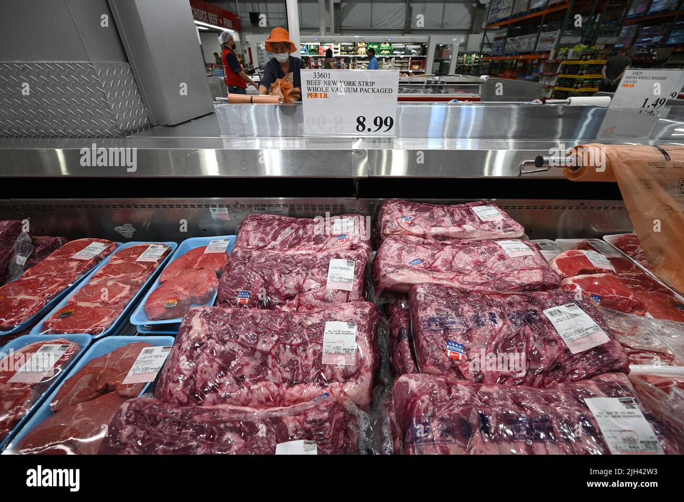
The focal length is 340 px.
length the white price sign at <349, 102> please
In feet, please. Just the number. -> 0.9
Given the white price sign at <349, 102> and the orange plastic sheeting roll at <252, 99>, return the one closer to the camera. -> white price sign
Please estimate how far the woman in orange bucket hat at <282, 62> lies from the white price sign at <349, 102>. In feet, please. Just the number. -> 6.4
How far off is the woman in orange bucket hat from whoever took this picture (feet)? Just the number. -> 8.6
